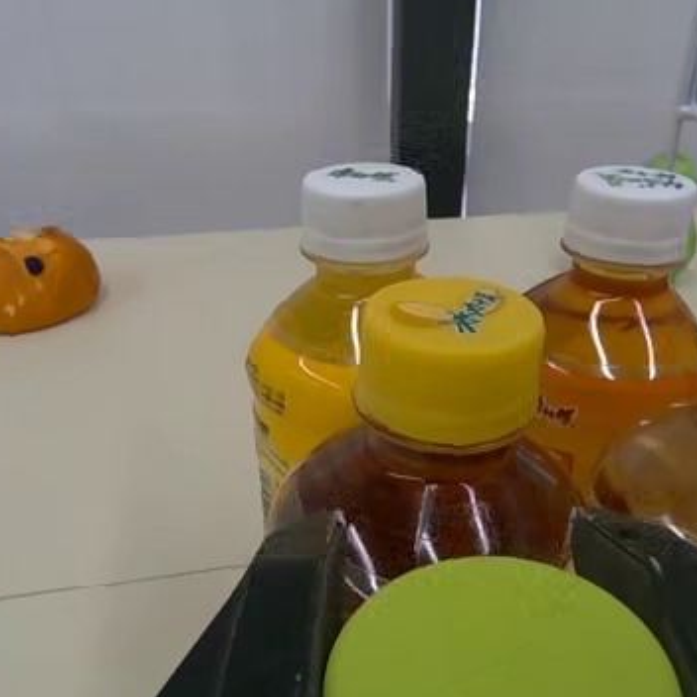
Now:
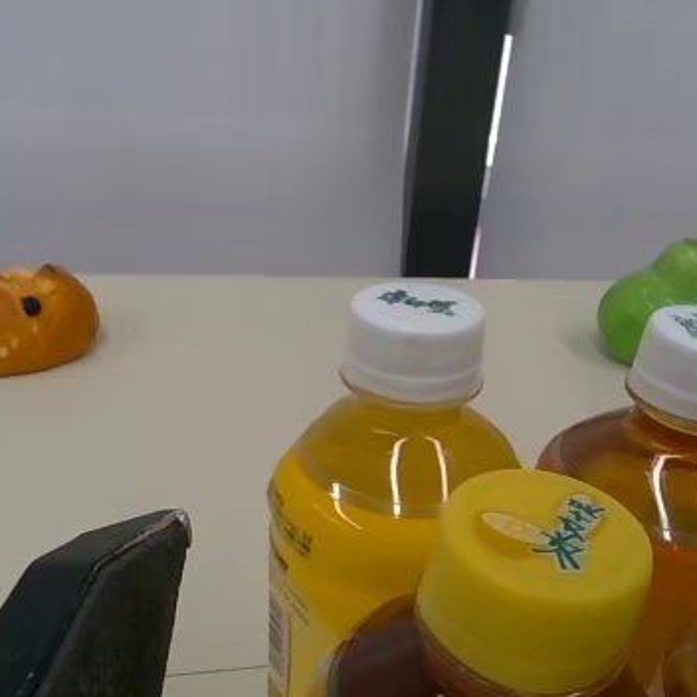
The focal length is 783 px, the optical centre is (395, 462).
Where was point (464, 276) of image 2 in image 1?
[456, 216]
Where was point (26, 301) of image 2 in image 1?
[29, 261]
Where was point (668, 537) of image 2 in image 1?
[606, 372]
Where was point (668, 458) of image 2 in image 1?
[603, 303]
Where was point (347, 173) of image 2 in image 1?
[332, 123]
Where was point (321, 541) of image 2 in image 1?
[293, 396]
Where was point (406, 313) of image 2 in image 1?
[353, 184]
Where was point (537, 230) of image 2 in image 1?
[524, 166]
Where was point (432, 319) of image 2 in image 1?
[375, 186]
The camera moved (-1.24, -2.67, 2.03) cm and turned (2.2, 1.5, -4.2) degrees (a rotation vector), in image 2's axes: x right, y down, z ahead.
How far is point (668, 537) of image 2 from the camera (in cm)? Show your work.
Match in image 1: (606, 372)
Lens distortion: small
With the camera's turn undone = (606, 372) rotated by (-2.2, -1.5, 4.2) degrees = (588, 418)
Parallax in y = 418 - 537 = -119 px
Pixels from centre = 418 - 462 = -44 px
Depth = (focal length × move down - pixels from centre × move ahead) / parallax = (783 × (-2.67) - (-44) × 2.03) / (-119) = (-2090.61 - (-89.32)) / (-119) = -2001.29 / (-119) = 16.8 cm
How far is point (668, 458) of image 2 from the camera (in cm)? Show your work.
Match in image 1: (603, 303)
Lens distortion: small
With the camera's turn undone = (603, 303) rotated by (-2.2, -1.5, 4.2) degrees = (590, 350)
Parallax in y = 350 - 458 = -108 px
Pixels from centre = 350 - 462 = -112 px
Depth = (focal length × move down - pixels from centre × move ahead) / parallax = (783 × (-2.67) - (-112) × 2.03) / (-108) = (-2090.61 - (-227.36)) / (-108) = -1863.25 / (-108) = 17.3 cm
